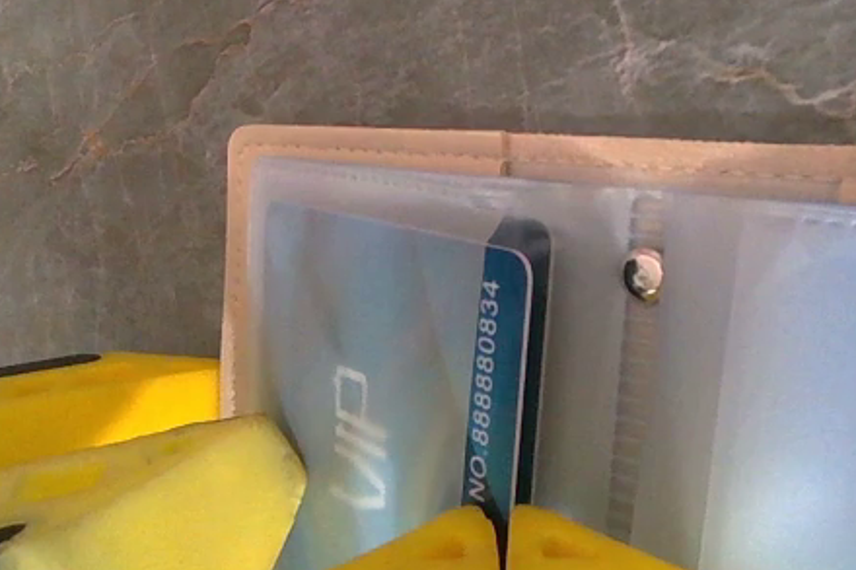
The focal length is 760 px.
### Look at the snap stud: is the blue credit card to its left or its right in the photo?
Left

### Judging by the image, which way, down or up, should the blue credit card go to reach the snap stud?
Up

